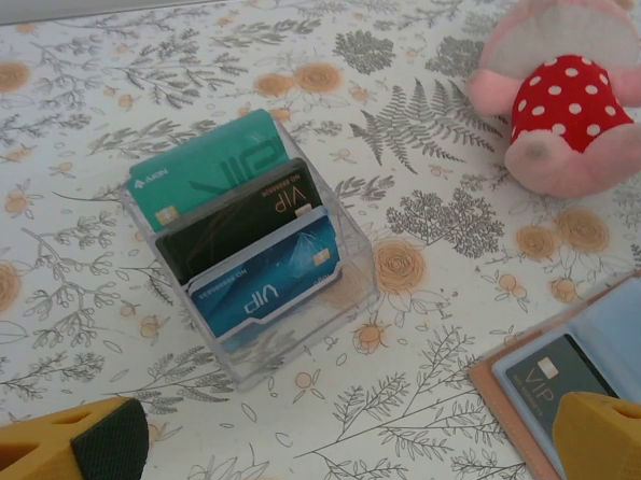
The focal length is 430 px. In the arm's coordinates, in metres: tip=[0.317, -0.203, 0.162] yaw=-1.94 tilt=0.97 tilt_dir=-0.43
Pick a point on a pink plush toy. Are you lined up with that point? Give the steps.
Pink plush toy: pixel (571, 107)
Where the gripper would land if lowered vertically: (329, 467)
Error right in the image ≈ 0.162 m
Error up in the image ≈ 0.215 m
Image right, in the arm's axes = (cos(yaw), sin(yaw)) = (cos(-1.94), sin(-1.94)) = (-0.361, -0.933)
Image up, in the arm's axes = (-sin(yaw), cos(yaw)) = (0.933, -0.361)
Move = error right × image right + error up × image up = 0.162 × (-0.361, -0.933) + 0.215 × (0.933, -0.361) = (0.142, -0.229) m
Target = tip + move = (0.317, -0.203) + (0.142, -0.229) = (0.459, -0.432) m
Distance to move = √(0.142² + (-0.229)²) = 0.269 m
Lined up (within 0.02 m)? 0.269 ≥ 0.02, so no
